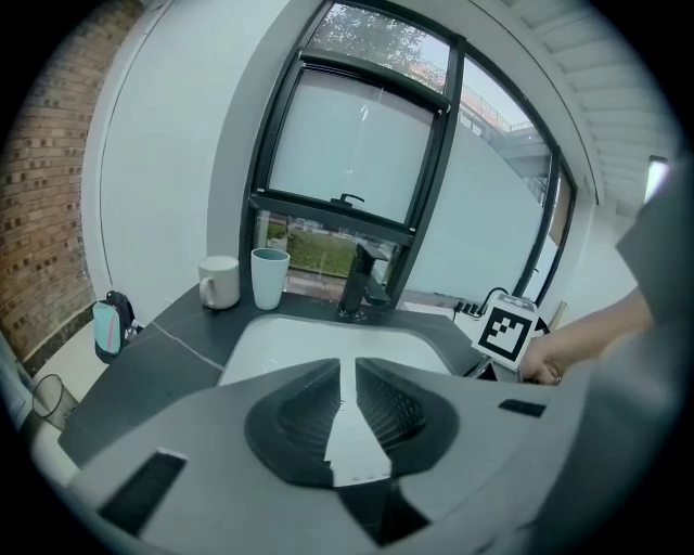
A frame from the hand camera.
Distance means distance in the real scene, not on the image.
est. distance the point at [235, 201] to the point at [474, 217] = 1730 millimetres
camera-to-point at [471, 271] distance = 1366 millimetres
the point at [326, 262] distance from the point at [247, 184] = 681 millimetres
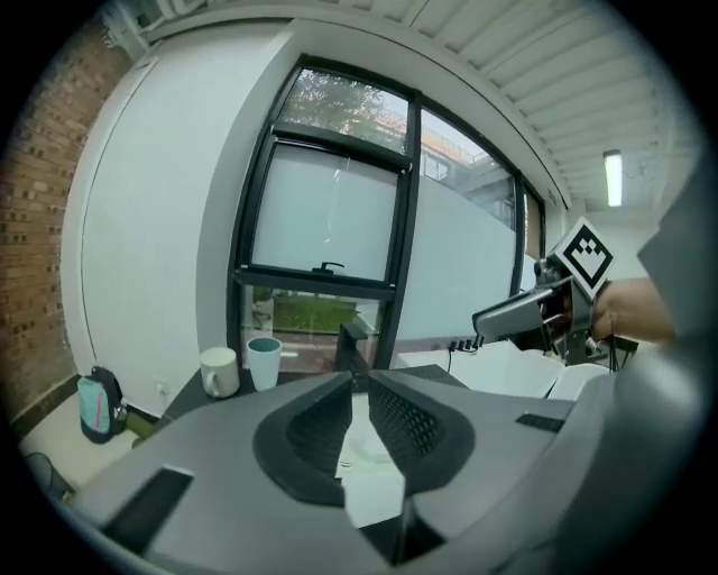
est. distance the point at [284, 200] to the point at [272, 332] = 886 millimetres
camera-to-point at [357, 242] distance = 1157 millimetres
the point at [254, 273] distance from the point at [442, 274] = 1467 millimetres
